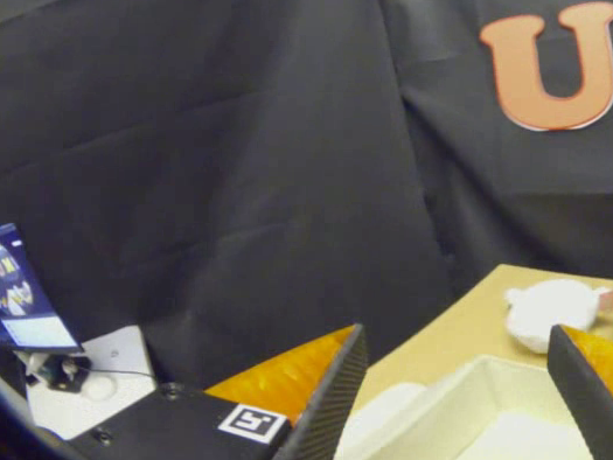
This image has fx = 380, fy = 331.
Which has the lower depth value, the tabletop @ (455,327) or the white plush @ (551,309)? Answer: The white plush
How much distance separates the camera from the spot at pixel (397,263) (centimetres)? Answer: 104.0 cm
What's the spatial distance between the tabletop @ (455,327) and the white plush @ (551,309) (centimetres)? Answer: 25.7 cm
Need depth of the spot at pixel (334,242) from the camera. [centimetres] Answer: 99.0 cm
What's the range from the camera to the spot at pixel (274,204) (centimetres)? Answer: 94.1 cm
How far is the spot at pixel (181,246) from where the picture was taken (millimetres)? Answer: 920 mm
